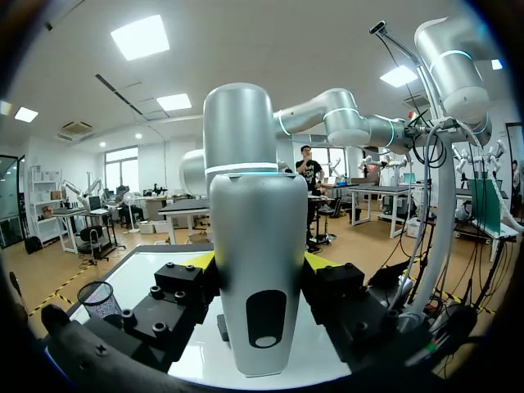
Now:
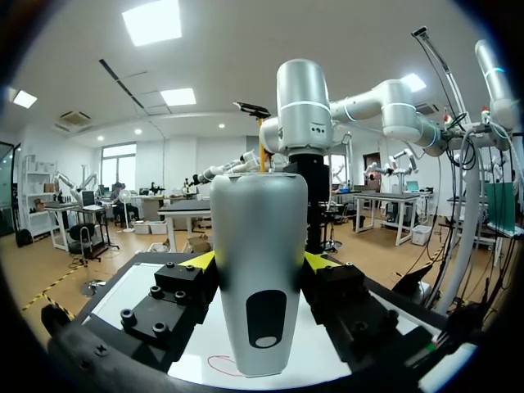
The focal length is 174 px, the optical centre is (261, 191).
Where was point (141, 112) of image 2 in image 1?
[140, 118]
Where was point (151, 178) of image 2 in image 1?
[154, 179]
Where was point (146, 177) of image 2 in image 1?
[149, 178]
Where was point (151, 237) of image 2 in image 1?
[155, 236]
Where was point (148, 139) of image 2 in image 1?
[149, 142]
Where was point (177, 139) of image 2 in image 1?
[177, 141]
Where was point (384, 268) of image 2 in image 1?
[375, 260]
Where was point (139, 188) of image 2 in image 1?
[143, 190]
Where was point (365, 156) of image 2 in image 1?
[363, 149]
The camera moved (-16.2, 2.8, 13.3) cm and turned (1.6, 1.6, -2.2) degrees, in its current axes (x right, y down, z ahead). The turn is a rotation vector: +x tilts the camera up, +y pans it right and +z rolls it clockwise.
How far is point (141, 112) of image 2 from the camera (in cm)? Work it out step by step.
Same point in image 1: (140, 118)
Lens distortion: too large to triangulate
Depth by eye ≈ 277.5 cm
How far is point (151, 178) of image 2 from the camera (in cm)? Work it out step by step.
Same point in image 1: (154, 179)
Lens distortion: too large to triangulate
Depth by eye ≈ 452.7 cm
